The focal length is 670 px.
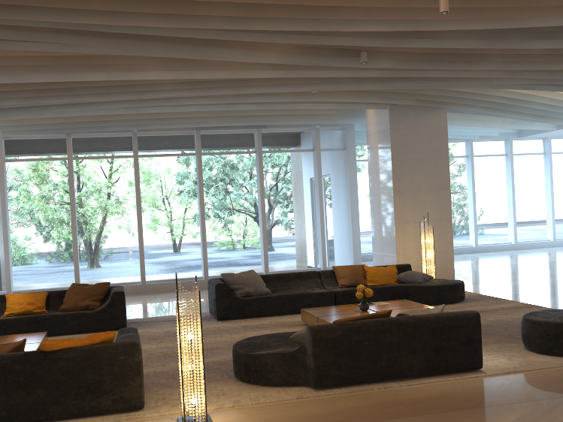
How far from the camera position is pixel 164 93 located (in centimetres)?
1031

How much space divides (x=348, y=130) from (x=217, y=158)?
3123mm

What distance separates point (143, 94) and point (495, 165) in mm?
13972

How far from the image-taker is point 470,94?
44.2ft

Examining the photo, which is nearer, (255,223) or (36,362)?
(36,362)

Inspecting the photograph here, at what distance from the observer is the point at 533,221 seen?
21.4 m

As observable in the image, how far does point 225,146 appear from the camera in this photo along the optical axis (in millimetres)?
15097

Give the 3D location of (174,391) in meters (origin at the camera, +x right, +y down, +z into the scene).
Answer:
(-0.98, 1.67, 6.09)

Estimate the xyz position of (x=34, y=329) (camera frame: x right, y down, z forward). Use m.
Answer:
(-3.49, 1.67, 9.32)

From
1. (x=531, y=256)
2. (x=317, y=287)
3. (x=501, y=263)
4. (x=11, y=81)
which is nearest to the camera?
(x=11, y=81)

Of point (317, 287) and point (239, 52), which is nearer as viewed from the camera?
point (239, 52)

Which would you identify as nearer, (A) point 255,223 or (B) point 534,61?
(B) point 534,61

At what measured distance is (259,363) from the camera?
6.10 metres

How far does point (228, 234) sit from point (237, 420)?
1000 cm

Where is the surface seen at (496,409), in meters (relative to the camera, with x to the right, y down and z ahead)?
(1.66, 1.54, 5.15)

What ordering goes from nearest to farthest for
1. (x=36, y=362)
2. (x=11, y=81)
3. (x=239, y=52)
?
(x=36, y=362), (x=239, y=52), (x=11, y=81)

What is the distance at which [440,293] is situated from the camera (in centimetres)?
1043

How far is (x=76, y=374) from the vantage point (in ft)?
17.6

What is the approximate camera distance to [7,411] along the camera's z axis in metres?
5.24

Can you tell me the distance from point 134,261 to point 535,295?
822 cm

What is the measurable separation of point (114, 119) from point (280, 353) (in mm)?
8807

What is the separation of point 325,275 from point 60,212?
250 inches

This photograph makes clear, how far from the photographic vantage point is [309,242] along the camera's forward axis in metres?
15.6
